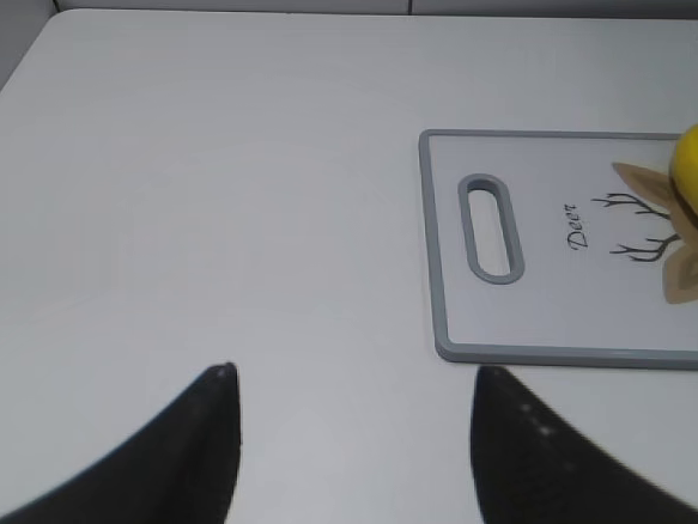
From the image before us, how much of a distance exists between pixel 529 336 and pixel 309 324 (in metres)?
0.14

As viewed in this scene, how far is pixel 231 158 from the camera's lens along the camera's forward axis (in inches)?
19.65

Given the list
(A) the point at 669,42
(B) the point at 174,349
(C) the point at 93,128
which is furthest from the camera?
(A) the point at 669,42

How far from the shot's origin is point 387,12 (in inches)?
25.81

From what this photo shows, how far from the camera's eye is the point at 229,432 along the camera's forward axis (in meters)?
0.11

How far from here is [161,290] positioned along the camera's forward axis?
41.2cm

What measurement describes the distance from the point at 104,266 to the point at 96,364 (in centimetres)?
8.0

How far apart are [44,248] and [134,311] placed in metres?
0.10

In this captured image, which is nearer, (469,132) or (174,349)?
(174,349)

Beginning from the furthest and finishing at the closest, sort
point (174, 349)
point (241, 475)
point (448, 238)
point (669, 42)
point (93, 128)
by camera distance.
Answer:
1. point (669, 42)
2. point (93, 128)
3. point (448, 238)
4. point (174, 349)
5. point (241, 475)

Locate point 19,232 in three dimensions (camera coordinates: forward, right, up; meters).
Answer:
(0.443, -0.247, 0.022)

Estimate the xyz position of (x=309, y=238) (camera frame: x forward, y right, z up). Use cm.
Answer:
(44.4, -3.0, 1.8)

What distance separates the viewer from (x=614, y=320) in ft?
1.30

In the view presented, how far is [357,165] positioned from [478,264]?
0.463 feet

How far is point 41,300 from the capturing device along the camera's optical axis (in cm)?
40.4

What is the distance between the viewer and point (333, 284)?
418 millimetres

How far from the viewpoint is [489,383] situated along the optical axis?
109 millimetres

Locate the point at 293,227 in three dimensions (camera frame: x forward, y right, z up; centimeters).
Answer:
(45.0, -4.2, 2.6)

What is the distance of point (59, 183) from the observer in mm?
476

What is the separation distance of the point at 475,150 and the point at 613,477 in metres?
0.45

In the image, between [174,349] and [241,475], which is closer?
[241,475]

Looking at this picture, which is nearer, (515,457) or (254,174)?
(515,457)

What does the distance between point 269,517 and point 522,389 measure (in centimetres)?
25.3
